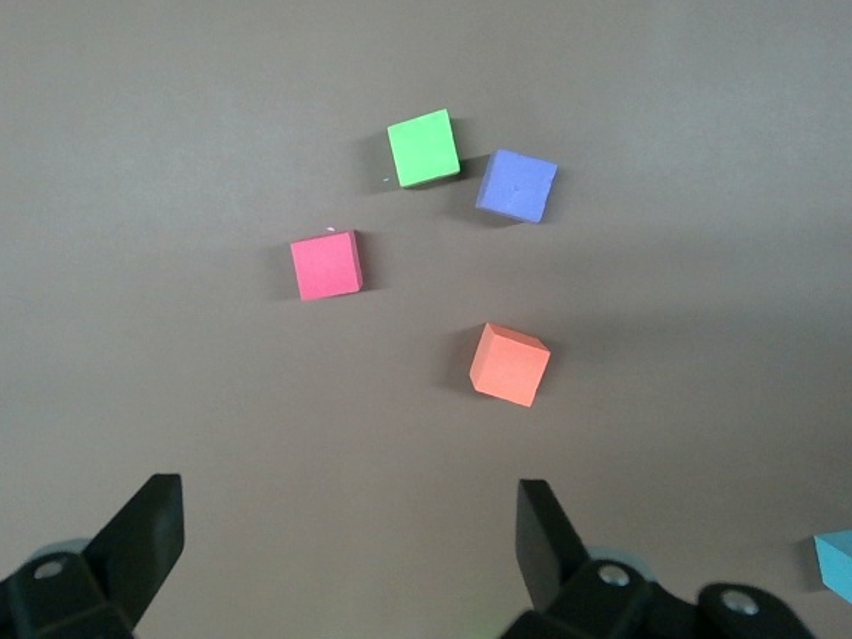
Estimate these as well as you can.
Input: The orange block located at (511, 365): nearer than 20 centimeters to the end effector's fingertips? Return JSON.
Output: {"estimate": false}
